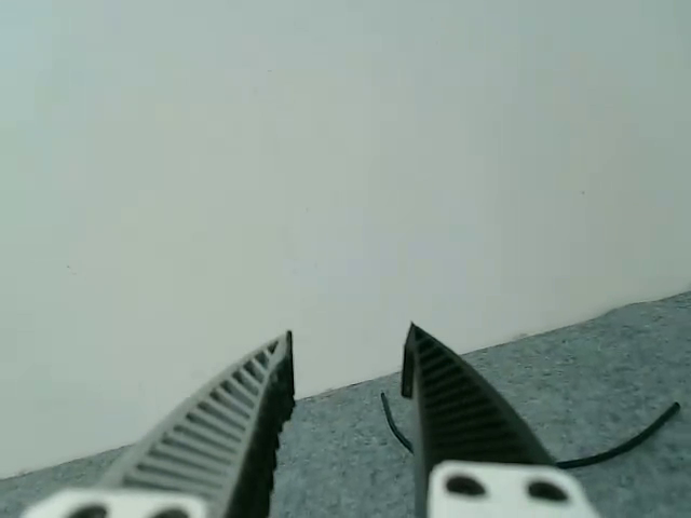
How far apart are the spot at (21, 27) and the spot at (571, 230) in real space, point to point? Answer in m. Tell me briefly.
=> Straight line: 0.505 m.
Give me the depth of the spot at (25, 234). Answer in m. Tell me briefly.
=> Looks like 0.410 m.
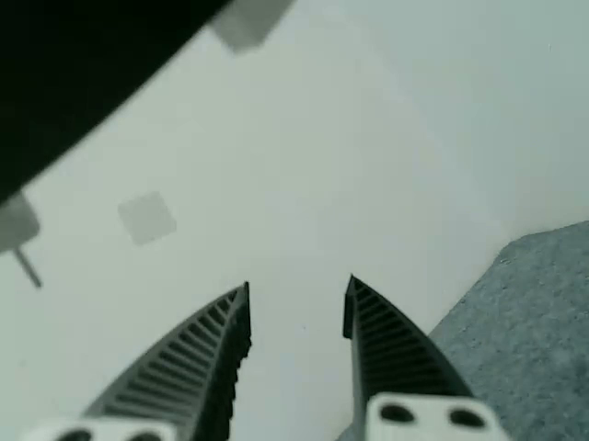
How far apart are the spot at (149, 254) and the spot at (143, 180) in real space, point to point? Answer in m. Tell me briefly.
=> Straight line: 0.096 m.
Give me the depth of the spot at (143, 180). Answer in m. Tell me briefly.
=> Looks like 0.518 m.
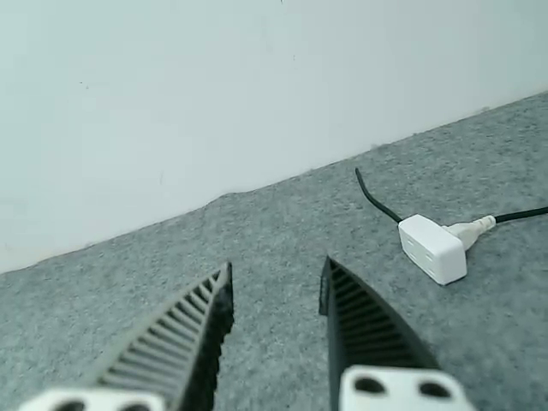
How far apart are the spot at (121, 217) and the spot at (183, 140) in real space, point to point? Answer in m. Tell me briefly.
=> Straight line: 0.128 m.
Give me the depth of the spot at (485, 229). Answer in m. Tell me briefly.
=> Looks like 0.276 m.
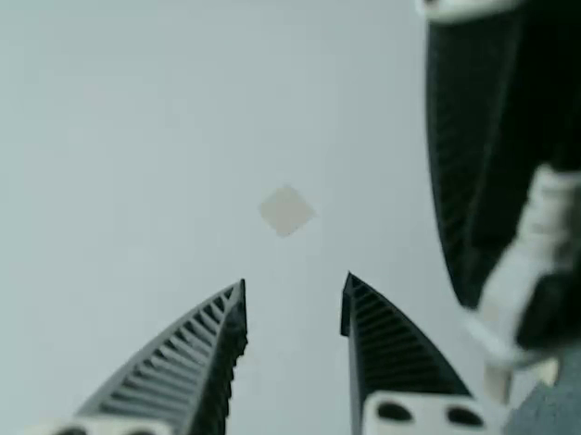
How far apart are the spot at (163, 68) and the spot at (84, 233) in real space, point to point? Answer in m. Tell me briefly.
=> Straight line: 0.259 m.
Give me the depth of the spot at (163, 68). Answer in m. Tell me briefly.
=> Looks like 0.604 m.
